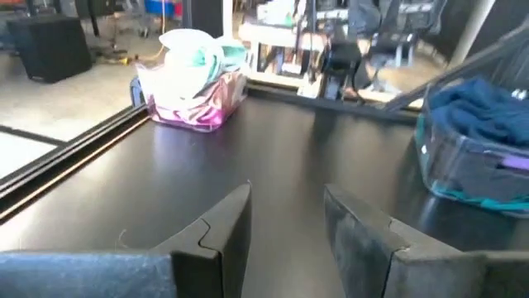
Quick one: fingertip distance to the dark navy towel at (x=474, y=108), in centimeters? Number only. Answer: 43.1
